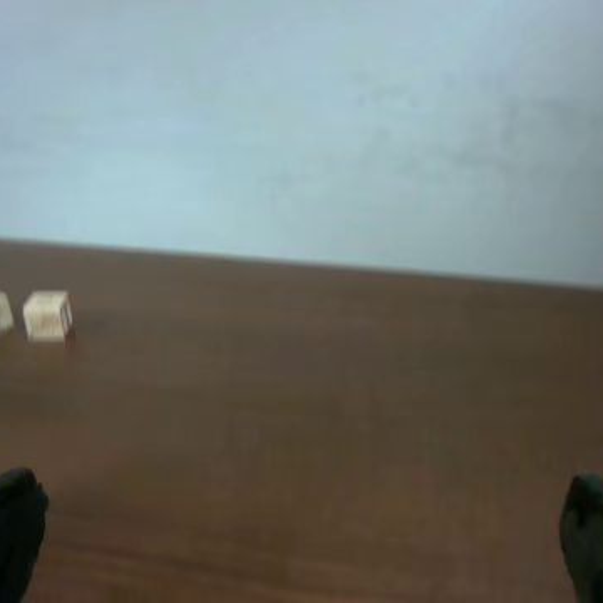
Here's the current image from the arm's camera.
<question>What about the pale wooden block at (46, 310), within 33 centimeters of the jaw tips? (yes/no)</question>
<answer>No.</answer>
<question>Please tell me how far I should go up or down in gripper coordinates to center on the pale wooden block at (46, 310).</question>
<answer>Down: 12.8 centimeters.</answer>
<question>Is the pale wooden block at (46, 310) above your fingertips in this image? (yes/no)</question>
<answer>Yes.</answer>
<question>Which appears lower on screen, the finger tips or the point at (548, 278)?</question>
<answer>The finger tips.</answer>
